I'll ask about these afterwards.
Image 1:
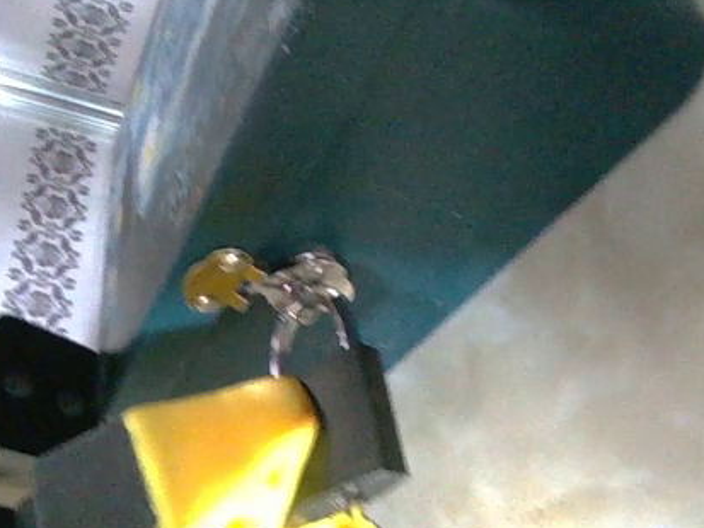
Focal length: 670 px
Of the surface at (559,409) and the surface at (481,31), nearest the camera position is the surface at (481,31).
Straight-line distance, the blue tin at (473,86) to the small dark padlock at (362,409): 6.2 centimeters.
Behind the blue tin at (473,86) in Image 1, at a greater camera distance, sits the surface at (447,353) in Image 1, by 6.3 centimeters.
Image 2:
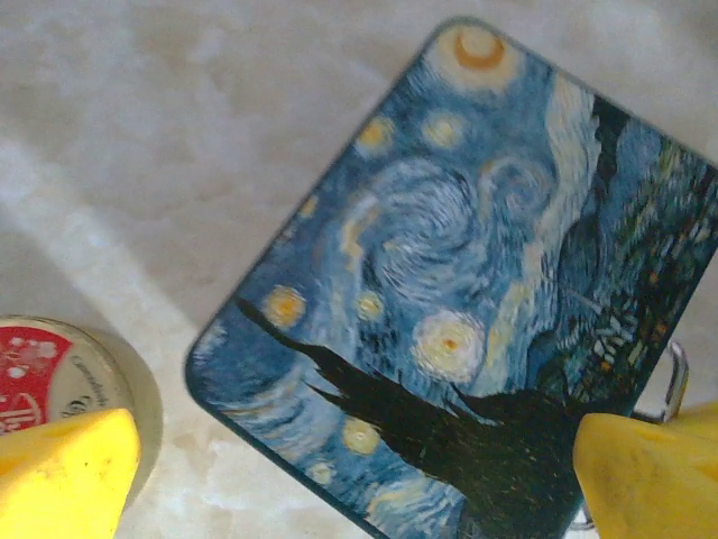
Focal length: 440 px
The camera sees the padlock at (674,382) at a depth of 21.7 centimeters.
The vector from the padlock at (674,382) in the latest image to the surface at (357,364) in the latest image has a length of 17.8 centimeters.
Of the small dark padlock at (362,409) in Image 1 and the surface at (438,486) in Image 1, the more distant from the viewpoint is the surface at (438,486) in Image 1.
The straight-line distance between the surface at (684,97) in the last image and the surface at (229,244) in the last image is 27.0 centimeters.
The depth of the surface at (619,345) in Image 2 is 14.5 centimeters.
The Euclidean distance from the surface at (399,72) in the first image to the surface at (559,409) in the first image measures 7.6 centimeters.
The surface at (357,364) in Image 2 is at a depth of 14.1 centimeters.
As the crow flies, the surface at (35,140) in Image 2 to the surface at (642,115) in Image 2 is 33.5 centimeters.
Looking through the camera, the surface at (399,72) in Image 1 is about 10.7 centimeters away.
